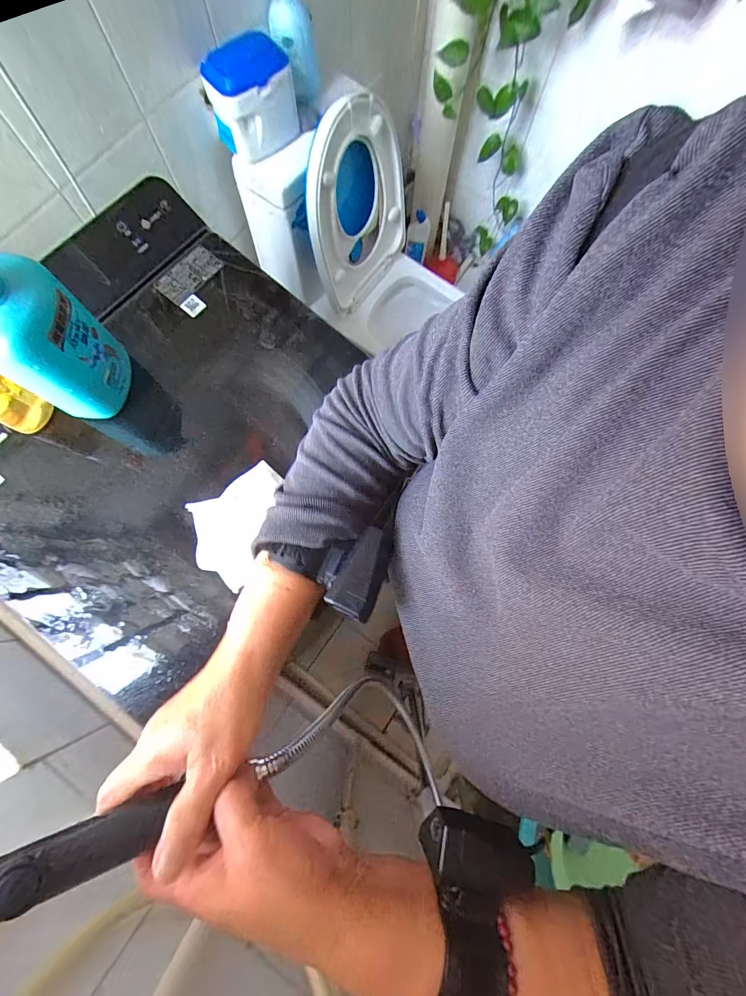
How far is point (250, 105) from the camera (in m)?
0.702
